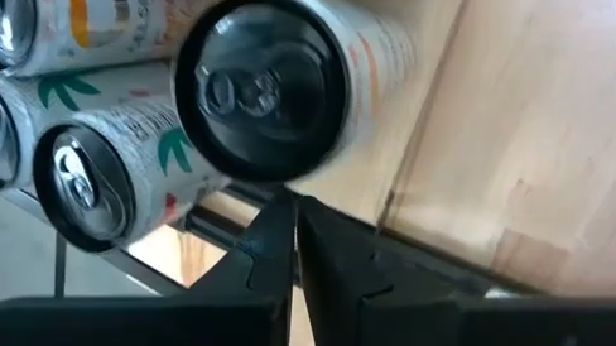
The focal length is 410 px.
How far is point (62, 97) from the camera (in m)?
0.18
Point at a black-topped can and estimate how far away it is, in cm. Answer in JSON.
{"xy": [294, 61], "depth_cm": 12.4}
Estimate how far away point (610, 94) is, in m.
0.23
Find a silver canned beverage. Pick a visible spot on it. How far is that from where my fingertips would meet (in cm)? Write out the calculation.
Where the fingertips would meet: at (295, 211), depth: about 11.0 cm
Silver canned beverage: at (123, 176), depth: about 14.4 cm
Forward = object depth - fingertip depth = 14.4 - 11.0 = 3.4 cm
Right of the fingertips: about -5.7 cm
Down from the fingertips: about -0.6 cm
Total distance = sqrt(forward^2 + right^2 + down^2) = sqrt(3.4^2 + (-5.7)^2 + (-0.6)^2) = 6.7 cm
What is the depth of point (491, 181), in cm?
27.3
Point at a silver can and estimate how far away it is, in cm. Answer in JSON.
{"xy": [65, 4], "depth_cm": 15.1}
